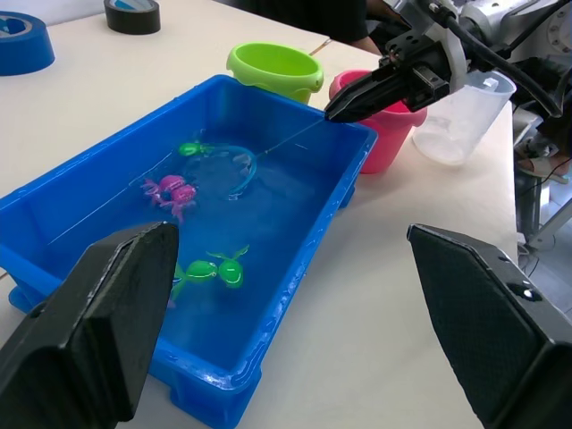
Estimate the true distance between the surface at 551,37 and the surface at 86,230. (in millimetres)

About 393 millimetres.

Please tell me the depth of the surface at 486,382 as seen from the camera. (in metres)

0.068 metres, roughly.

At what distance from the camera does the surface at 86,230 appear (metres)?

The depth is 0.265 metres.

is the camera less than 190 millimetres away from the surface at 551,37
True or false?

false

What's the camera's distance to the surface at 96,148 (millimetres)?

Close to 258 millimetres.

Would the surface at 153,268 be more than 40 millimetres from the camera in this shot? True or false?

true

